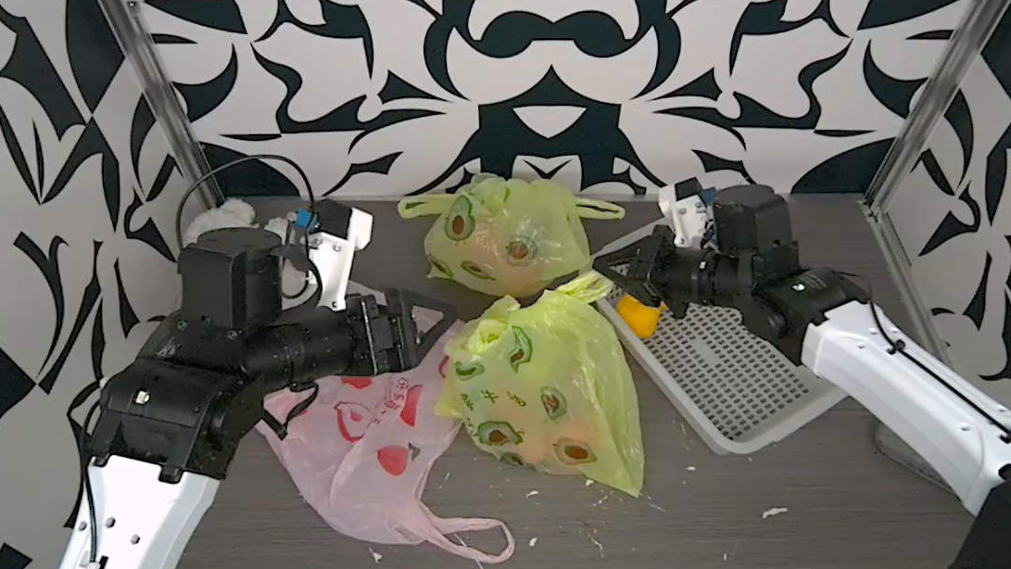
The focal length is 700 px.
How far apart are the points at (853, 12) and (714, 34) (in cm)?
19.6
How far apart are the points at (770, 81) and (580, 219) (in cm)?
39.2
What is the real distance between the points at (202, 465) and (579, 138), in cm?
86.8
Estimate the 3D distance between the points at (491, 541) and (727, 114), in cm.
75.9
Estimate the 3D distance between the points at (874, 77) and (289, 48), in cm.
89.7
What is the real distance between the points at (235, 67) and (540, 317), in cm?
65.2
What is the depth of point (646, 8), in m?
1.004
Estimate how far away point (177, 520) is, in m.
0.414
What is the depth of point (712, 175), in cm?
123.6
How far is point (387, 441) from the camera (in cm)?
93.7
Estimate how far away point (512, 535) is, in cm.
86.2
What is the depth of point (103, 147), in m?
0.963
